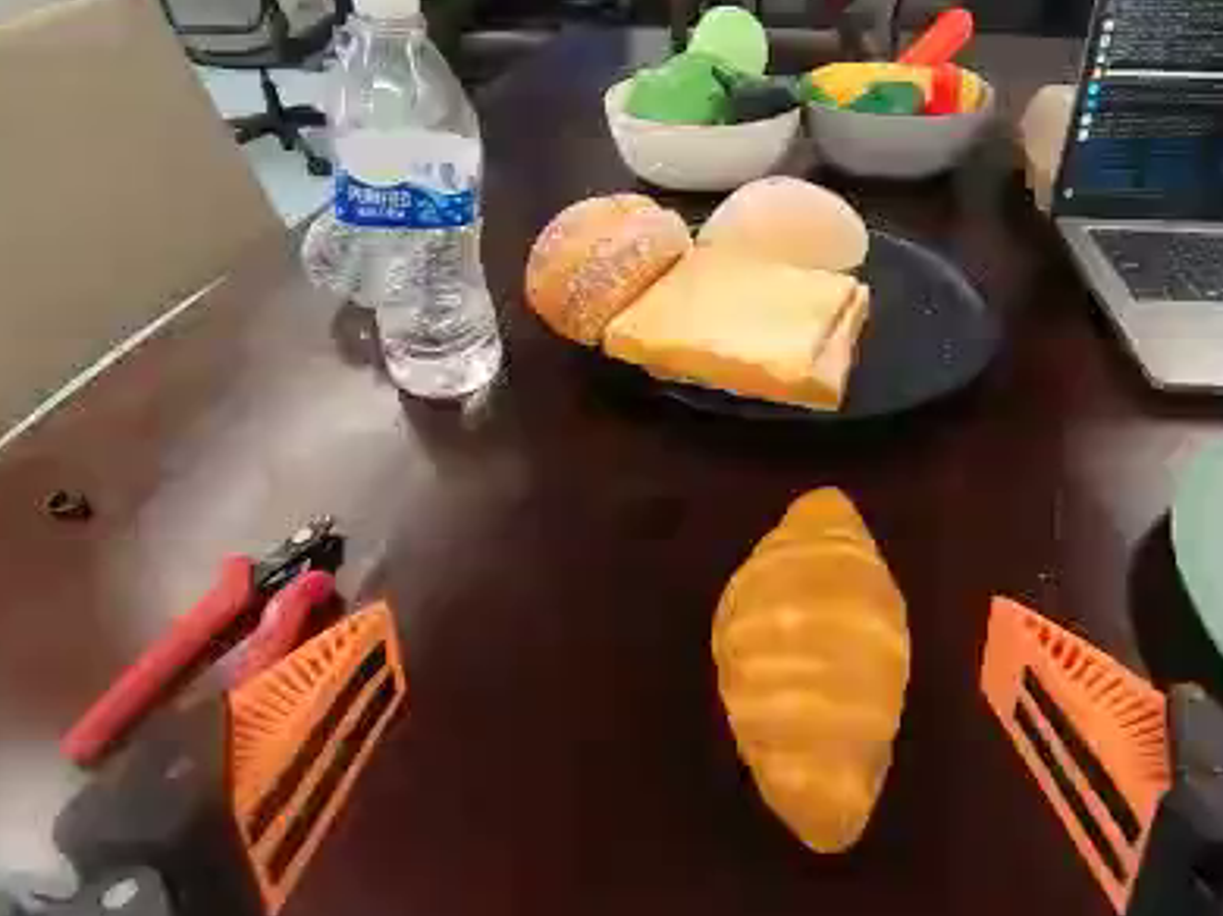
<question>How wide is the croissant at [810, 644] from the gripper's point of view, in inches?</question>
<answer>roughly 2.4 inches</answer>
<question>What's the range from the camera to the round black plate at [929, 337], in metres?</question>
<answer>Maybe 0.439 metres.</answer>
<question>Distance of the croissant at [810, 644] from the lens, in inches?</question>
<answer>About 9.2 inches from the camera.</answer>
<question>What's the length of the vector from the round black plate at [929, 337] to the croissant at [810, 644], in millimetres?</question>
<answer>Roughly 266 millimetres in a straight line.</answer>
